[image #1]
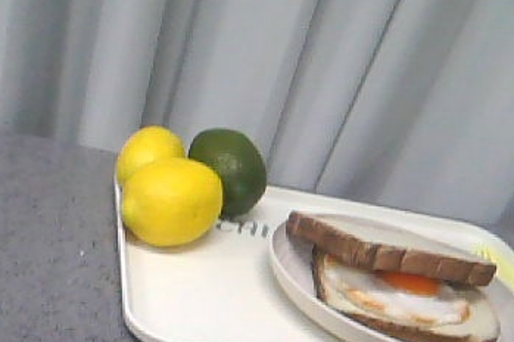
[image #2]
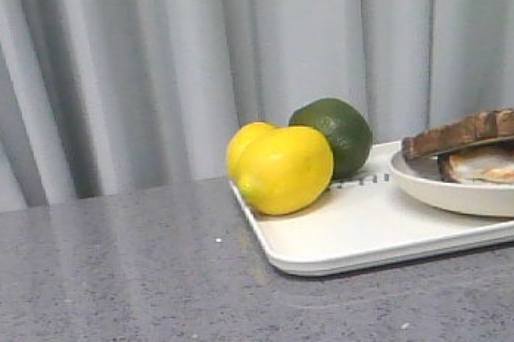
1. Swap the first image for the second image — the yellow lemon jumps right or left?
right
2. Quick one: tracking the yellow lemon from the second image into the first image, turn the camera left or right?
left
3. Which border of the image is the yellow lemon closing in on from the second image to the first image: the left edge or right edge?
left edge
